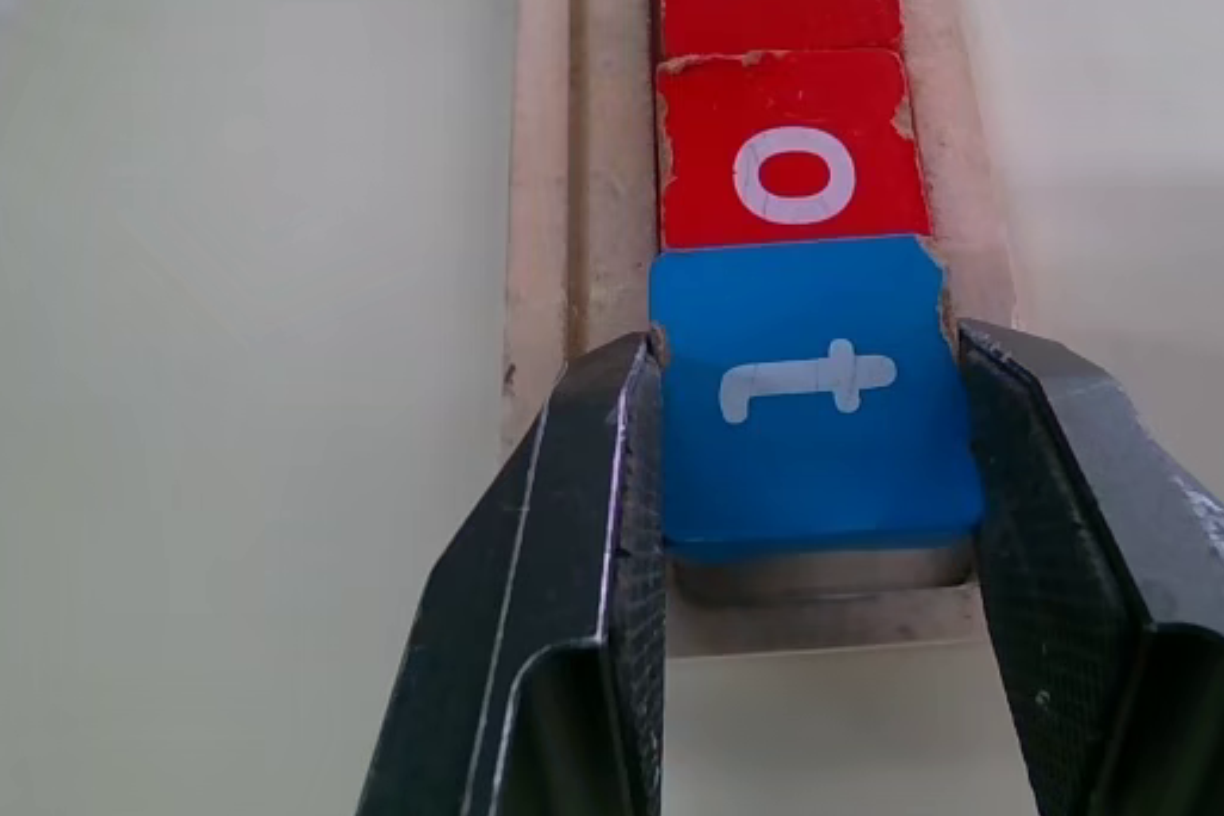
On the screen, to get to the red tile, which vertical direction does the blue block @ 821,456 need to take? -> Up.
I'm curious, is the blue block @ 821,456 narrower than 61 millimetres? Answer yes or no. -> Yes.
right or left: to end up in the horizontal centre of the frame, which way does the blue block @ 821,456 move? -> Left.
